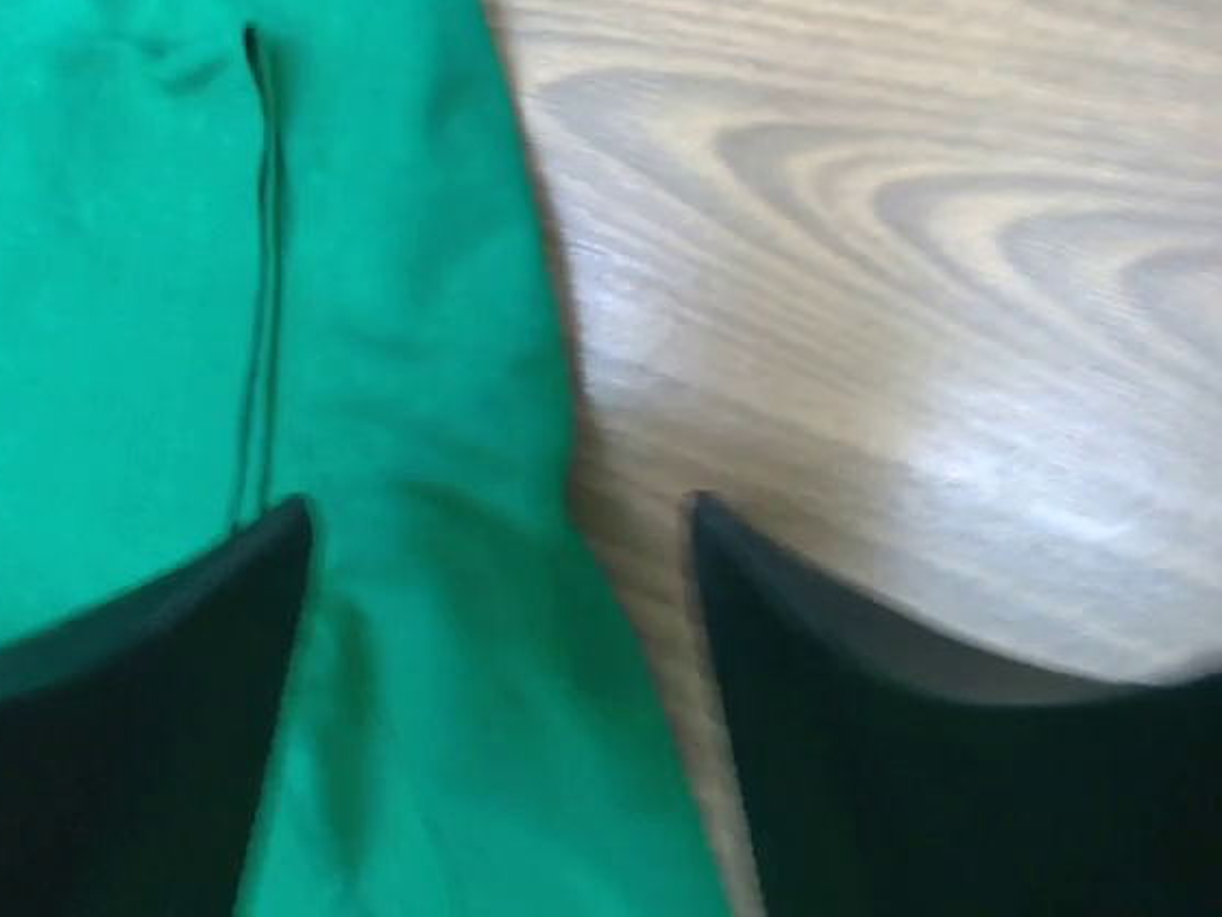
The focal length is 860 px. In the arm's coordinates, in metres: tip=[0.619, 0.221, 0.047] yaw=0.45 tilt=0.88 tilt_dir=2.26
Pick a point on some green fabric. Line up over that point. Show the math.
Green fabric: at (188, 253)
Where the gripper would land: (527, 496)
Offset right in the picture ≈ -0.071 m
Offset up in the picture ≈ 0.050 m
Picture right, in the arm's axes = (cos(yaw), sin(yaw)) = (cos(0.45), sin(0.45)) = (0.900, 0.435)
Picture up, in the arm's axes = (-sin(yaw), cos(yaw)) = (-0.435, 0.900)
Move = offset right * picture right + offset up * picture up = -0.071 * (0.900, 0.435) + 0.050 * (-0.435, 0.900) = (-0.086, 0.014) m
New position = tip + move = (0.619, 0.221) + (-0.086, 0.014) = (0.533, 0.235) m
Distance to move = sqrt((-0.086)^2 + 0.014^2) = 0.087 m
Lined up to begin with (within 0.02 m)? 0.087 >= 0.02, so no
